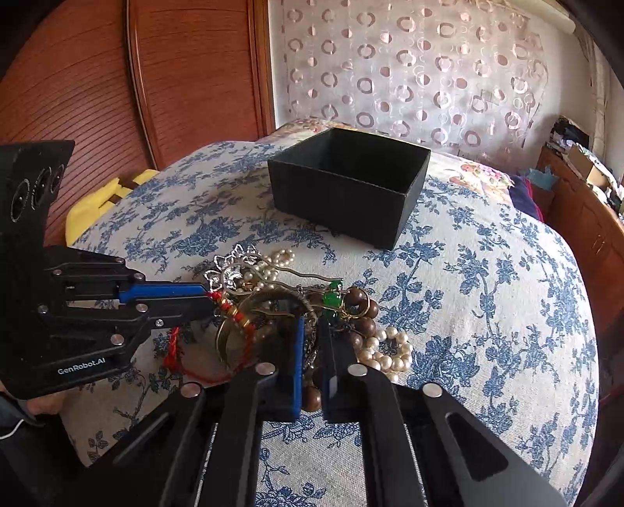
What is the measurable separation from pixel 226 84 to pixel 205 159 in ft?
2.882

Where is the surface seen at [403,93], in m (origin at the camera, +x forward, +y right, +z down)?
(1.471, 0.743, -1.357)

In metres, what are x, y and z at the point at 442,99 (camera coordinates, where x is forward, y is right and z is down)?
(1.349, 1.033, -1.286)

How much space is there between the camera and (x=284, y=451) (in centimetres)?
10.0

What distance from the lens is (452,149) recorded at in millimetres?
1595

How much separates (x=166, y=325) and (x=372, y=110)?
7.042ft

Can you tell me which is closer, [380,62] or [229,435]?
[229,435]

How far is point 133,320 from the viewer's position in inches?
3.63

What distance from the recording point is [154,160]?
731mm

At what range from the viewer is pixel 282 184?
0.693 feet

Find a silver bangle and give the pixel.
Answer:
(269, 312)

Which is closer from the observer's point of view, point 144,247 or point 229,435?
point 229,435

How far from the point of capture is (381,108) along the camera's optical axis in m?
1.644

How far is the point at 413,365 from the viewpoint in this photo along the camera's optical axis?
130 mm

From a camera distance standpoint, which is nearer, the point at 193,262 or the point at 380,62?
the point at 193,262

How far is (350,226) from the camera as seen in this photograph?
0.202 m

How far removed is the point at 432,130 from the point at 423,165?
1.932 m

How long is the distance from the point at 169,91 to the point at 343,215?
0.964 m
